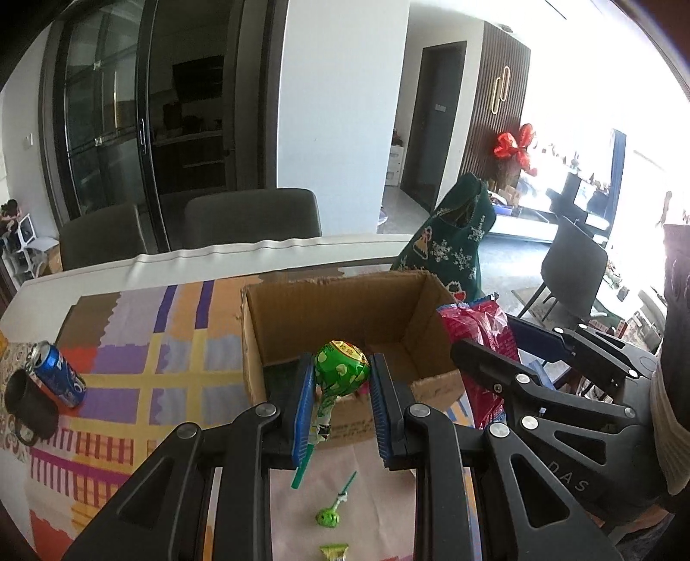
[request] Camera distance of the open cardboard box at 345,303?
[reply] 323 mm
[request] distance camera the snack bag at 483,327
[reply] 136 mm
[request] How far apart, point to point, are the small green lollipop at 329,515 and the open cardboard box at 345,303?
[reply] 249 mm
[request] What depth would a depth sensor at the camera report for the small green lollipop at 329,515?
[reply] 205 mm
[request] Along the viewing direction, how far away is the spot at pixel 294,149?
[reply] 1158 mm
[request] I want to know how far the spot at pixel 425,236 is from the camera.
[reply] 418 mm
